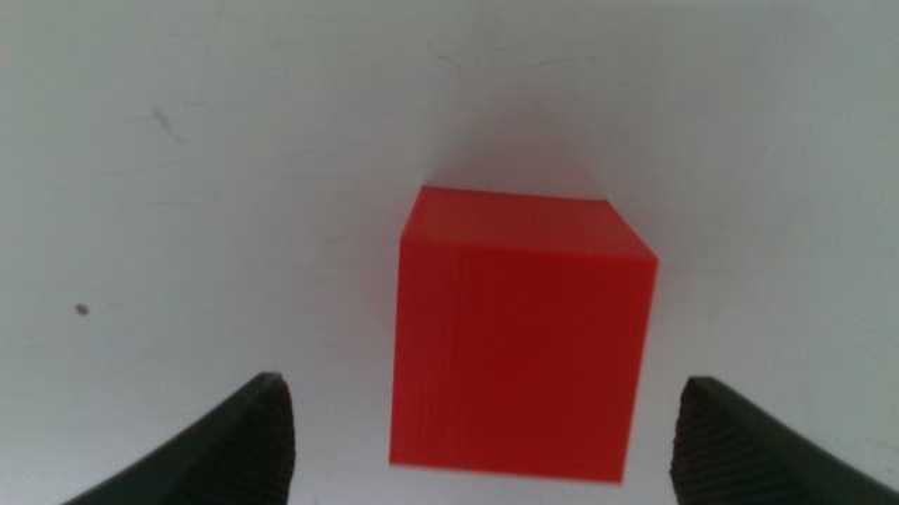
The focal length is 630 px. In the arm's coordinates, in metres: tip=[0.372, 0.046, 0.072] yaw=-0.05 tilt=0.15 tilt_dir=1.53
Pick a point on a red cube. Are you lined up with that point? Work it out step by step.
Red cube: pixel (528, 267)
Going straight down, the gripper lands at: (478, 412)
Gap right in the picture ≈ 0.010 m
Gap up in the picture ≈ 0.030 m
Picture right, in the arm's axes = (cos(yaw), sin(yaw)) = (cos(-0.05), sin(-0.05)) = (0.999, -0.050)
Picture up, in the arm's axes = (-sin(yaw), cos(yaw)) = (0.050, 0.999)
Move = gap right · picture right + gap up · picture up = 0.010 · (0.999, -0.050) + 0.030 · (0.050, 0.999) = (0.011, 0.029) m
New position = tip + move = (0.372, 0.046) + (0.011, 0.029) = (0.383, 0.075) m
Length of the move = √(0.011² + 0.029²) = 0.031 m
Lined up (within 0.02 m)? 0.031 ≥ 0.02, so no
